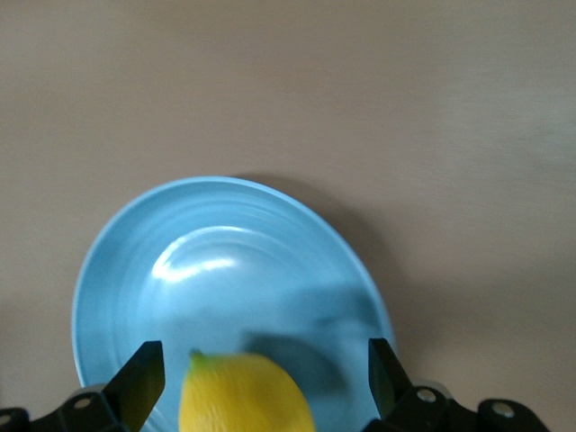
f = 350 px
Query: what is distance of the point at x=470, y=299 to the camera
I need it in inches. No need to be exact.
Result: About 7 inches.
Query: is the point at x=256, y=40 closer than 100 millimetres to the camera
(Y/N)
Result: N.
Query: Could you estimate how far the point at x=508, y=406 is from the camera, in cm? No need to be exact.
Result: About 9 centimetres.
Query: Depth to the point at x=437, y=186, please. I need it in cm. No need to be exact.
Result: About 19 centimetres.
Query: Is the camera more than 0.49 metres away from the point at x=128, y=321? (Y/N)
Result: N.
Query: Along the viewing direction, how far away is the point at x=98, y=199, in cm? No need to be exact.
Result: About 24 centimetres.
